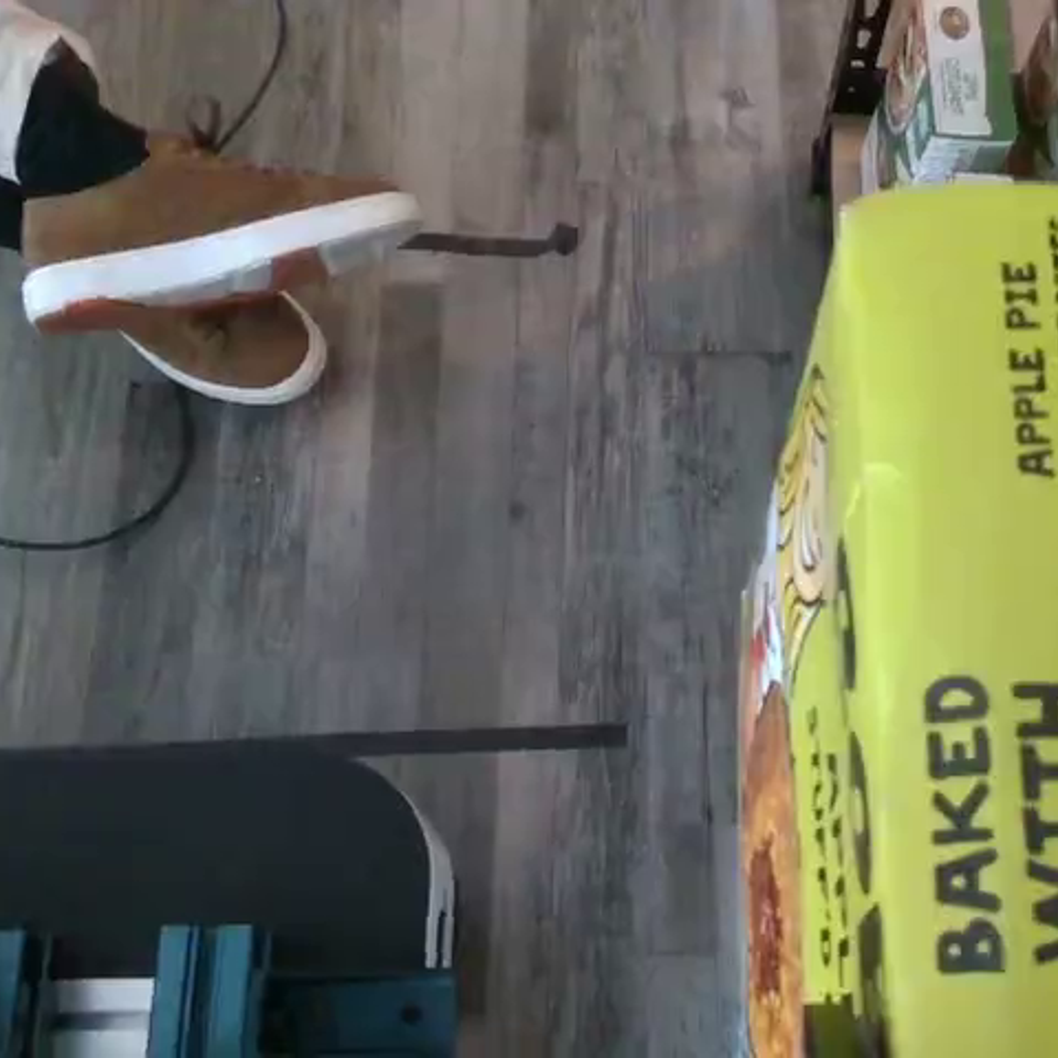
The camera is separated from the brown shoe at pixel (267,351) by 1.125 metres.
